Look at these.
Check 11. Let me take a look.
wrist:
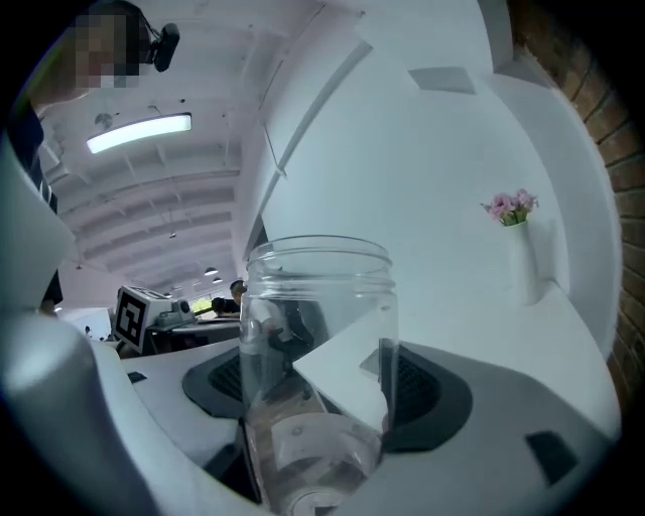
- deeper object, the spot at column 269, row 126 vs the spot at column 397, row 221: spot at column 269, row 126
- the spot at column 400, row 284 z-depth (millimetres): 728
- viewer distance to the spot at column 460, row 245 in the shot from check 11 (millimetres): 474
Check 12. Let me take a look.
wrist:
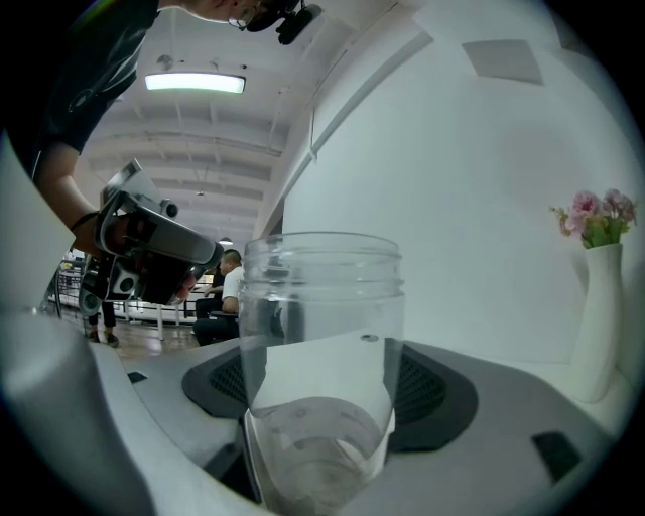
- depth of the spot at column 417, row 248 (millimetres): 450
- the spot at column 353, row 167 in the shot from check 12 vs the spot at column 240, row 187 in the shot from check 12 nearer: spot at column 353, row 167 in the shot from check 12
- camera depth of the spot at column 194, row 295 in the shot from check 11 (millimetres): 5683
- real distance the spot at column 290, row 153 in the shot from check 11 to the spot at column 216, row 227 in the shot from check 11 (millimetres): 4465
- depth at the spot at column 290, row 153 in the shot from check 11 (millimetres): 1193
